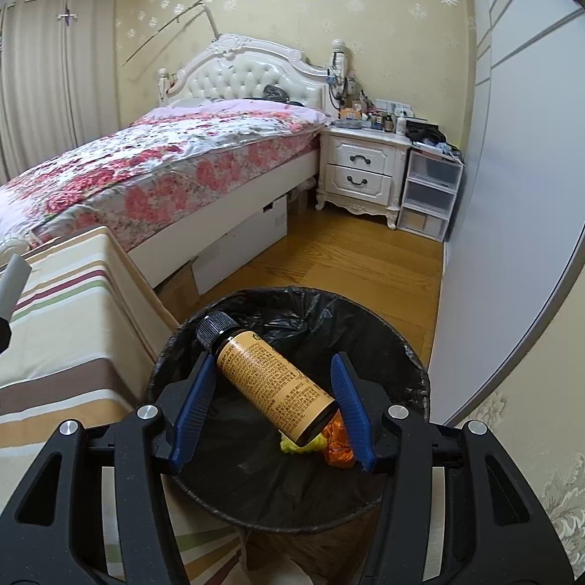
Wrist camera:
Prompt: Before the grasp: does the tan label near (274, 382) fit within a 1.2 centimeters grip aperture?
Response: No.

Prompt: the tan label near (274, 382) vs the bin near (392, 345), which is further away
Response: The bin, by depth.

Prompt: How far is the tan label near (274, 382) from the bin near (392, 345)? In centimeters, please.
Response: About 22.5 centimeters, straight-line.

